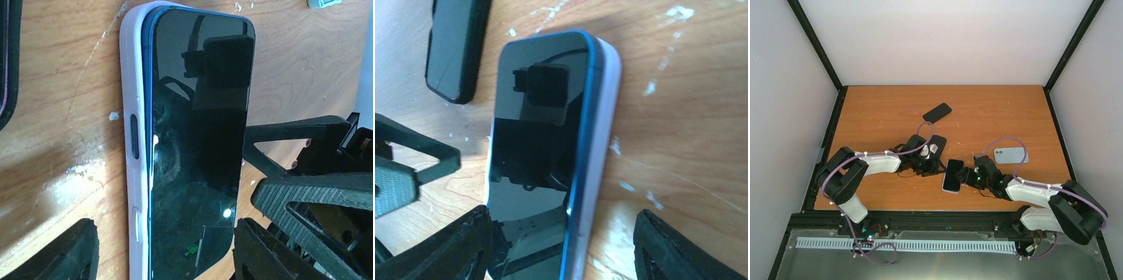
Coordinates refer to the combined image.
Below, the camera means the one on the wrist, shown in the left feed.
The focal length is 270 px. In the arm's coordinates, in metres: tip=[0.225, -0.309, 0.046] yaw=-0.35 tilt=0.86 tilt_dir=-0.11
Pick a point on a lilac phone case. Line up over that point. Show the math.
Lilac phone case: pixel (131, 142)
Spot straight below the gripper: (103, 201)
Offset right in the picture ≈ 0.009 m
Offset up in the picture ≈ 0.027 m
Picture right, in the arm's axes = (cos(yaw), sin(yaw)) = (cos(-0.35), sin(-0.35)) = (0.939, -0.343)
Picture up, in the arm's axes = (-sin(yaw), cos(yaw)) = (0.343, 0.939)
Move = offset right × picture right + offset up × picture up = 0.009 × (0.939, -0.343) + 0.027 × (0.343, 0.939) = (0.018, 0.022) m
New position = tip + move = (0.225, -0.309) + (0.018, 0.022) = (0.243, -0.287) m
Length of the move = √(0.018² + 0.022²) = 0.028 m
Lined up already (within 0.02 m)? 0.028 ≥ 0.02, so no
